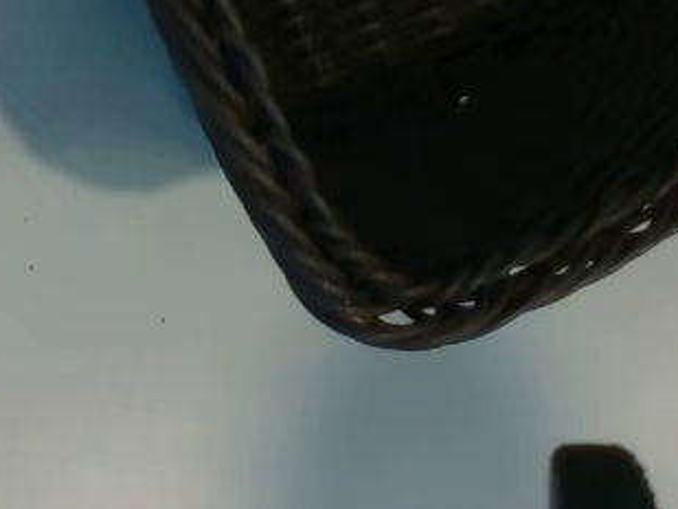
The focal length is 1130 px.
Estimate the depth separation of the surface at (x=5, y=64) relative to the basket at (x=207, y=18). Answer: 5 centimetres
